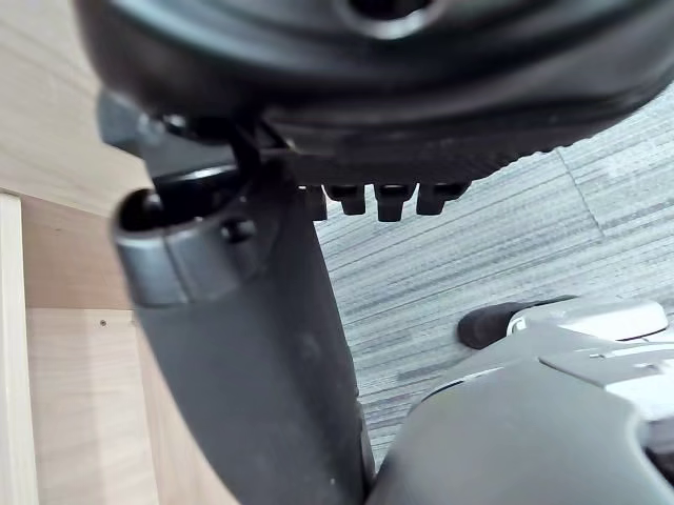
- Where along the depth axis is the surface at 5,215, counting from the camera? Report lengths in cm.
- Roughly 31.6 cm
- Which is closer to the camera if you compare the surface at 506,403 and the surface at 650,127?
- The surface at 506,403
- Depth reading at the carpet at 506,243? Report lengths in cm.
- Roughly 56.2 cm
- Work out whether the surface at 658,174 or the surface at 641,374 is the more distant one.
- The surface at 658,174
- Tell me which of the surface at 530,211 and the surface at 341,329 sits nearer to the lens.
- The surface at 341,329
- The carpet at 506,243 and the surface at 650,127: distance? Report lengths in cm.
- Roughly 28.5 cm
